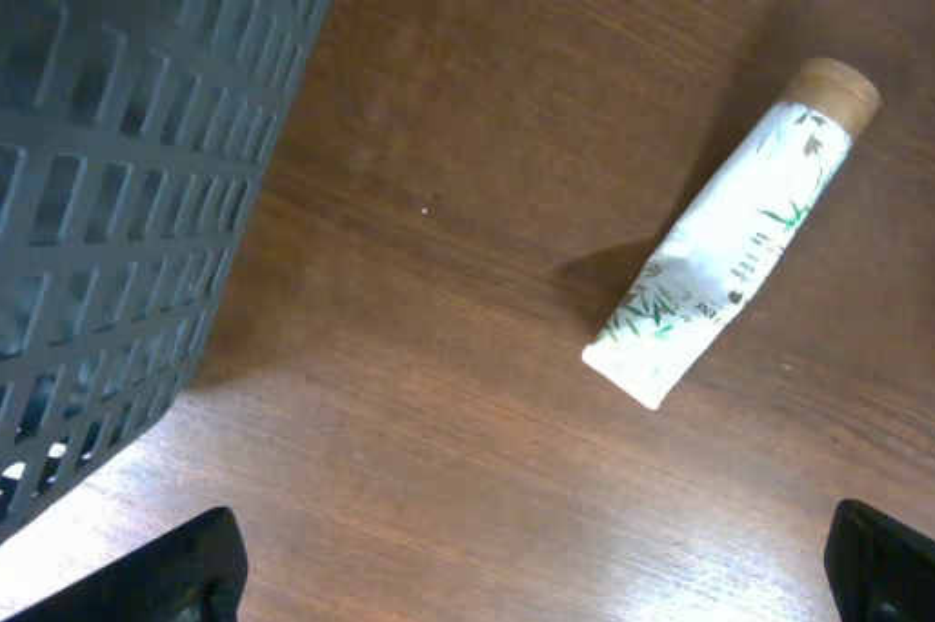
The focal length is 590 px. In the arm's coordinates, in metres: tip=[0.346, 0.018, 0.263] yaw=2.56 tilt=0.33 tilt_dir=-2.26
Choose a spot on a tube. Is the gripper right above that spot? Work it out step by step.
Tube: pixel (710, 264)
Spot straight below the gripper: (522, 327)
Offset right in the image: about 0.106 m
Offset up in the image: about 0.040 m
Image right, in the arm's axes = (cos(yaw), sin(yaw)) = (cos(2.56), sin(2.56)) = (-0.836, 0.549)
Image up, in the arm's axes = (-sin(yaw), cos(yaw)) = (-0.549, -0.836)
Move = offset right * image right + offset up * image up = 0.106 * (-0.836, 0.549) + 0.040 * (-0.549, -0.836) = (-0.111, 0.025) m
Goal = tip + move = (0.346, 0.018) + (-0.111, 0.025) = (0.235, 0.043) m
Distance to move = sqrt((-0.111)^2 + 0.025^2) = 0.114 m
Lined up (within 0.02 m)? 0.114 >= 0.02, so no
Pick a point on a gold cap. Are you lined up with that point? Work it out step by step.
Gold cap: pixel (832, 88)
Spot straight below the gripper: (522, 327)
Offset right in the image: about 0.159 m
Offset up in the image: about 0.132 m
Image right, in the arm's axes = (cos(yaw), sin(yaw)) = (cos(2.56), sin(2.56)) = (-0.836, 0.549)
Image up, in the arm's axes = (-sin(yaw), cos(yaw)) = (-0.549, -0.836)
Move = offset right * image right + offset up * image up = 0.159 * (-0.836, 0.549) + 0.132 * (-0.549, -0.836) = (-0.205, -0.023) m
Goal = tip + move = (0.346, 0.018) + (-0.205, -0.023) = (0.141, -0.005) m
Distance to move = sqrt((-0.205)^2 + (-0.023)^2) = 0.206 m
Lined up (within 0.02 m)? 0.206 >= 0.02, so no
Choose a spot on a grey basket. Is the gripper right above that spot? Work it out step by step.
Grey basket: pixel (124, 93)
Spot straight below the gripper: (522, 327)
Offset right in the image: about -0.123 m
Offset up in the image: about 0.093 m
Image right, in the arm's axes = (cos(yaw), sin(yaw)) = (cos(2.56), sin(2.56)) = (-0.836, 0.549)
Image up, in the arm's axes = (-sin(yaw), cos(yaw)) = (-0.549, -0.836)
Move = offset right * image right + offset up * image up = -0.123 * (-0.836, 0.549) + 0.093 * (-0.549, -0.836) = (0.052, -0.145) m
Goal = tip + move = (0.346, 0.018) + (0.052, -0.145) = (0.398, -0.127) m
Distance to move = sqrt(0.052^2 + (-0.145)^2) = 0.154 m
Lined up (within 0.02 m)? 0.154 >= 0.02, so no
